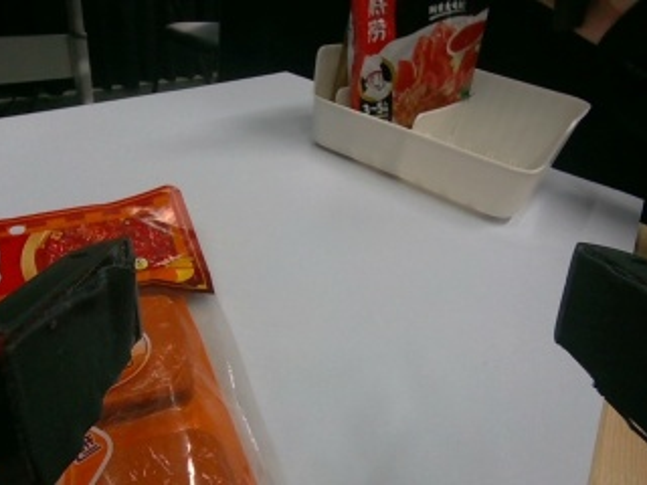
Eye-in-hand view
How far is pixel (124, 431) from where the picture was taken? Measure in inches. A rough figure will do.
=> 6
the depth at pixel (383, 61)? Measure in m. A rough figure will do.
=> 0.39
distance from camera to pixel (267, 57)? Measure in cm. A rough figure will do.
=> 146
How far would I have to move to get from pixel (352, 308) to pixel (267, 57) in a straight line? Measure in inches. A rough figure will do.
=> 55
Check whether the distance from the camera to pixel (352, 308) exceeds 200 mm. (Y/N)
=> Y.
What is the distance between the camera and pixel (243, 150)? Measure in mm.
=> 413
